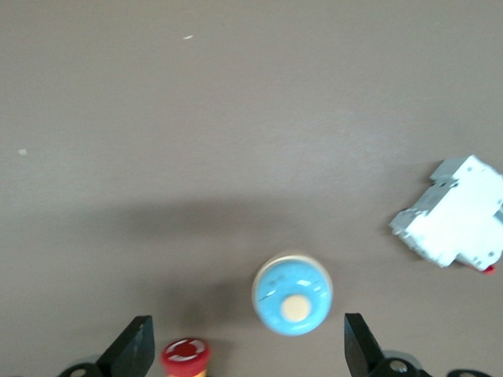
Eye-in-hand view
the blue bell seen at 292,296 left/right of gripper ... right
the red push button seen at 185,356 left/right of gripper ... left
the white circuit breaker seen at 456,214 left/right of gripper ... right
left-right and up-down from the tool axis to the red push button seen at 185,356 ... 5 cm to the left, then 7 cm down
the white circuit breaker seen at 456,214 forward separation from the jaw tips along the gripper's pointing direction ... 8 cm
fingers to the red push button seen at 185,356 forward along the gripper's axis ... 8 cm
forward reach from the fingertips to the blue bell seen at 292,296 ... 7 cm
